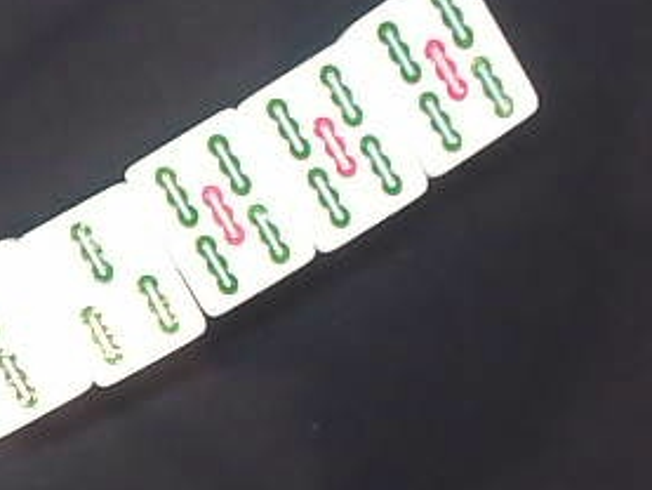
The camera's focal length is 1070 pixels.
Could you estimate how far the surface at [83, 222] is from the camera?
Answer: 279 mm
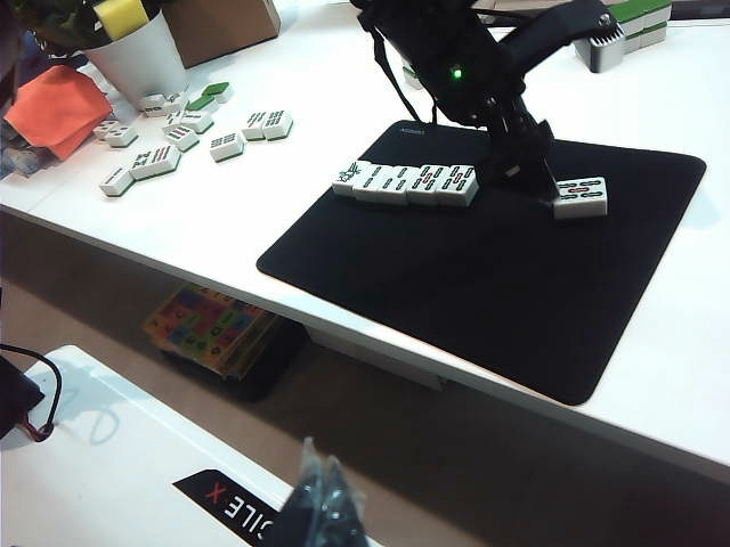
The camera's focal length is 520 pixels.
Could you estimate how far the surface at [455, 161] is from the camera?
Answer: 591 mm
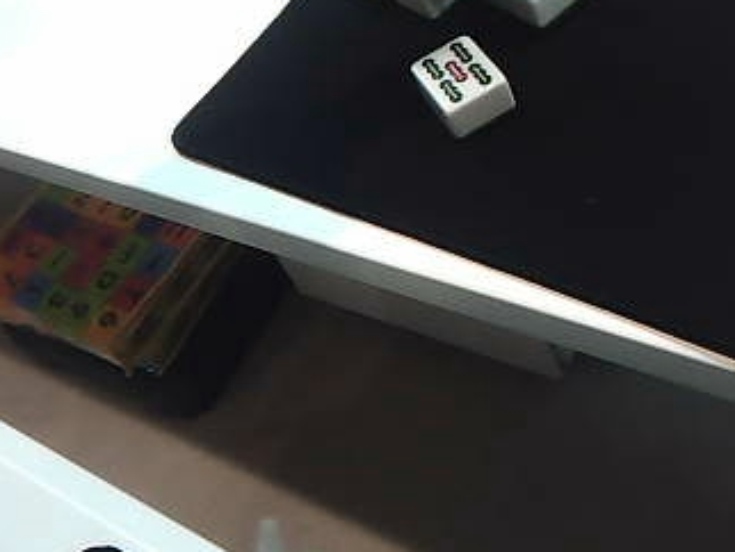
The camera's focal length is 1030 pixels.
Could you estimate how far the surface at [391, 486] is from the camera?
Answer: 1266 mm
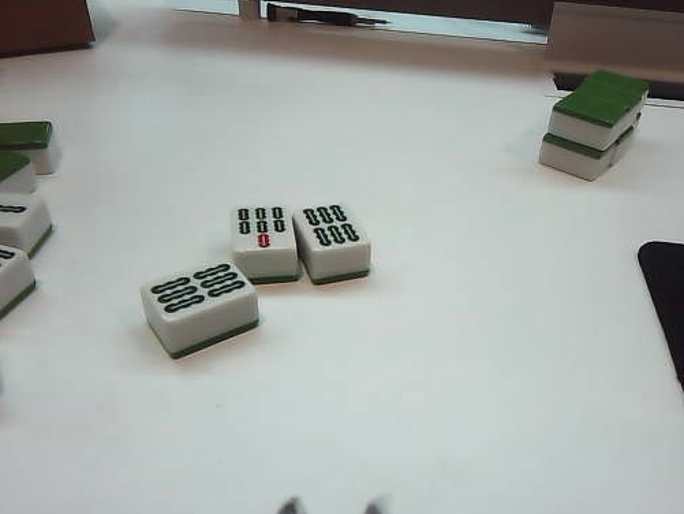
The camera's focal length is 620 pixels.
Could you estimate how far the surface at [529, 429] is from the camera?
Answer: 251 mm
